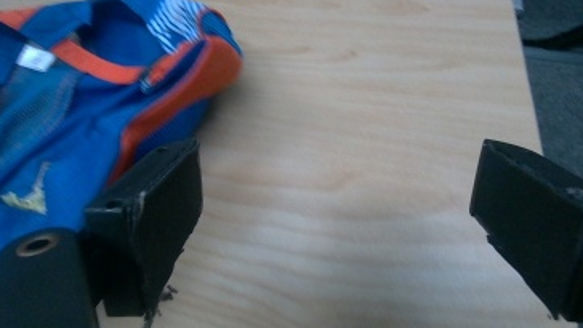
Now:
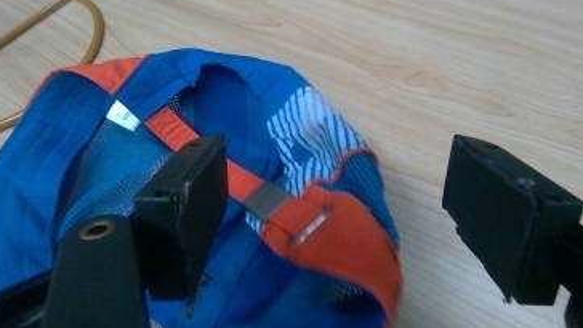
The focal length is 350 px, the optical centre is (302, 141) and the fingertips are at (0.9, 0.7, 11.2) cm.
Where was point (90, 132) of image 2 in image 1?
[4, 75]
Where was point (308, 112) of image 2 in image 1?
[174, 4]
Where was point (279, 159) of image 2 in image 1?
[163, 50]
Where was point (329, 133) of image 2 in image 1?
[187, 9]
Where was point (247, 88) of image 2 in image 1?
[136, 22]
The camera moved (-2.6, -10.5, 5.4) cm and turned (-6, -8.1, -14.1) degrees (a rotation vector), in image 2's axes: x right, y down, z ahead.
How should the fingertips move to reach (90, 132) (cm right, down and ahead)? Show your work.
Match in image 1: (4, 75)
Lens distortion: small
Without the rotation = (4, 75) rotated by (6, 8.1, 14.1) degrees = (99, -16)
Disparity in y = -16 - 132 = -148 px
Pixels from centre = -16 - 141 = -157 px
Depth = (focal length * move down - pixels from centre * move ahead) / disparity = (350 * (-10.5) - (-157) * 5.4) / (-148) = (-3675 - (-847.8)) / (-148) = -2827.2 / (-148) = 19.1 cm
Right of the camera ~ -11.7 cm
Down from the camera ~ -0.6 cm
From the fingertips = (right, down, depth) - fingertips = (-11.7, -0.6, 19.1) - (0.9, 0.7, 11.2) = (-12.6, -1.3, 7.9) cm
If I closed now, would that point be between the fingertips? no
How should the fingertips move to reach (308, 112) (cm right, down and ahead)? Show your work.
Match in image 1: (174, 4)
Lens distortion: small
Without the rotation = (174, 4) rotated by (6, 8.1, 14.1) degrees = (264, -56)
Disparity in y = -56 - 112 = -168 px
Pixels from centre = -56 - 141 = -197 px
Depth = (focal length * move down - pixels from centre * move ahead) / disparity = (350 * (-10.5) - (-197) * 5.4) / (-168) = (-3675 - (-1063.8)) / (-168) = -2611.2 / (-168) = 15.5 cm
Right of the camera = (x - centre x) * depth / focal length = (308 - 302) * 15.5 / 350 = 0.3 cm
Down from the camera = (y - centre y) * depth / focal length = (112 - 141) * 15.5 / 350 = -1.3 cm
From the fingertips = (right, down, depth) - fingertips = (0.3, -1.3, 15.5) - (0.9, 0.7, 11.2) = (-0.6, -2.0, 4.3) cm
If I closed now, would that point be between the fingertips? no
